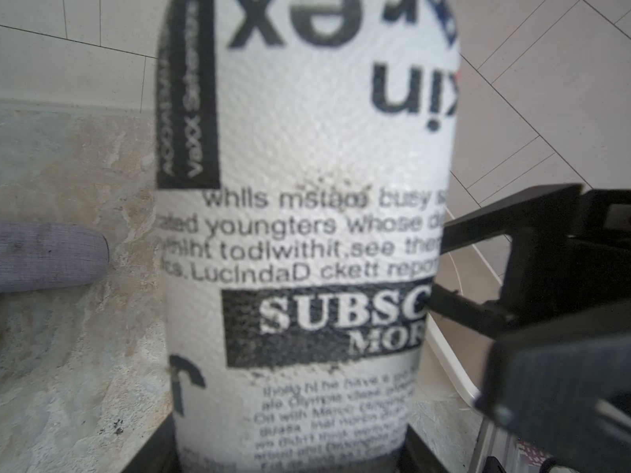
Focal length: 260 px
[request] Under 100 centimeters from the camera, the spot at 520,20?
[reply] Yes
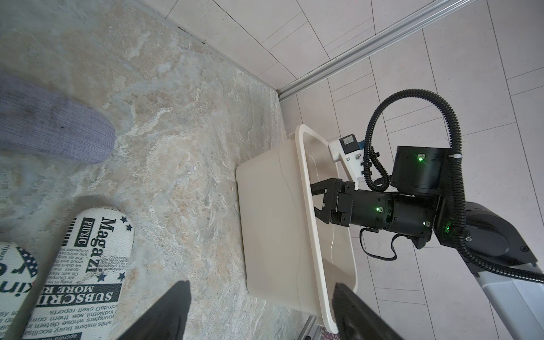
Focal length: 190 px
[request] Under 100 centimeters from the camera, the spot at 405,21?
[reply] Yes
